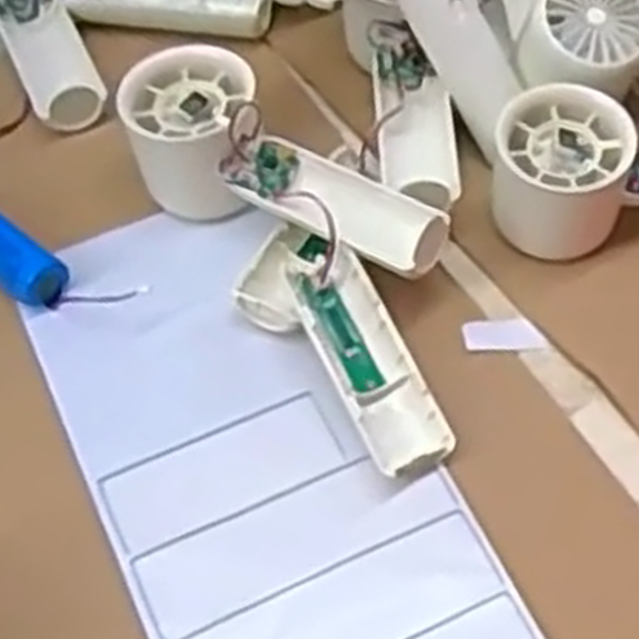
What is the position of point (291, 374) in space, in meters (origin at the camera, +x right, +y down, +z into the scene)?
(-0.011, 0.023, 0.498)

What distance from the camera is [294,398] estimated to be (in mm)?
494

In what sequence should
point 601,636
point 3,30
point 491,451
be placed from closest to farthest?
point 601,636
point 491,451
point 3,30

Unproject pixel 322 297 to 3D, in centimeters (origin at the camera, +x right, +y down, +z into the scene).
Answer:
(0.2, -0.9, 49.2)

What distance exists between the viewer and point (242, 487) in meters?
0.477

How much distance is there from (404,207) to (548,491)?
5.09 inches

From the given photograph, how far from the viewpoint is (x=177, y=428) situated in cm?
49.2

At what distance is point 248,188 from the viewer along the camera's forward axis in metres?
0.520

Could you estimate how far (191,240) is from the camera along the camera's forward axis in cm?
54.3

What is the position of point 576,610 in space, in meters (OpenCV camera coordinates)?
(0.095, 0.108, 0.440)

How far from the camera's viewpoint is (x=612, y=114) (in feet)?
1.652

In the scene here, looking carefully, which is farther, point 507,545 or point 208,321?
point 208,321

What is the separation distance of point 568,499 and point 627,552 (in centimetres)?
3.0

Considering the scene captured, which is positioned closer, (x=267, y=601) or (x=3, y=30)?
(x=267, y=601)

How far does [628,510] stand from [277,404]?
0.479 ft

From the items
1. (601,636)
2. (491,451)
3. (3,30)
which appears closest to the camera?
(601,636)

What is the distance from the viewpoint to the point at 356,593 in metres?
0.451

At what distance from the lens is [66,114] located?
0.573 meters

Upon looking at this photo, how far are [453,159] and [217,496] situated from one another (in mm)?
178

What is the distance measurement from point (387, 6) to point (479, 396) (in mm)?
189

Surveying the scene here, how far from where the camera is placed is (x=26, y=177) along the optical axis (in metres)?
0.568
